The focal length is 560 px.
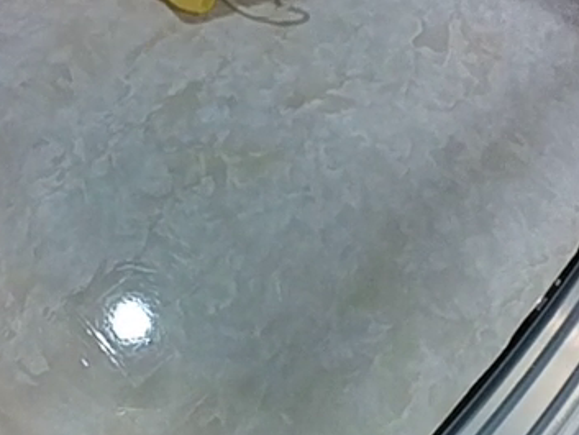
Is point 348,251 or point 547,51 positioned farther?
point 547,51

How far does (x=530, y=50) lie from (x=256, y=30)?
0.235 metres

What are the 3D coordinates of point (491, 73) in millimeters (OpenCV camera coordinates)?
(163, -118, 424)

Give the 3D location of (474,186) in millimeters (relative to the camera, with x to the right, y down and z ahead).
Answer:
(132, -24, 386)

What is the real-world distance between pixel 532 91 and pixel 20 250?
1.320 feet

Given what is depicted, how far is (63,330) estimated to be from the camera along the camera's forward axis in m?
0.312

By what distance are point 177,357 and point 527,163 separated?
0.948 feet

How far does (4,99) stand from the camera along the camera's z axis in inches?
14.07

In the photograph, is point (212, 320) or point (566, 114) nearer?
point (212, 320)

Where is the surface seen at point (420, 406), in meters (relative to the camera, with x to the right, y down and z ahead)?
(0.083, 0.116, 0.328)

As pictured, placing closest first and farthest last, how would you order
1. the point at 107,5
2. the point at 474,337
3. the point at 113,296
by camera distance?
the point at 113,296 → the point at 474,337 → the point at 107,5

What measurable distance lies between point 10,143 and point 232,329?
19.7 cm

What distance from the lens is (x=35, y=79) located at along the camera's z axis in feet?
1.199

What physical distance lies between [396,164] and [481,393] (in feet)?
0.536

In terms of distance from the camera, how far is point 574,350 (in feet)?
1.168

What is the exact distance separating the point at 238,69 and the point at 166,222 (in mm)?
124

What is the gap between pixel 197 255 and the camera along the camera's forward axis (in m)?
0.340

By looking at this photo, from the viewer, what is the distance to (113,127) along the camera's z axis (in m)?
0.361

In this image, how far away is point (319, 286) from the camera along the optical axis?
34.5cm

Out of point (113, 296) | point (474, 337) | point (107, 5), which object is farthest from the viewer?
point (107, 5)

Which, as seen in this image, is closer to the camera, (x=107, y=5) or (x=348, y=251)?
(x=348, y=251)

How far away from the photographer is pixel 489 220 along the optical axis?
37.9 centimetres

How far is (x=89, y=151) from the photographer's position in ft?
1.158
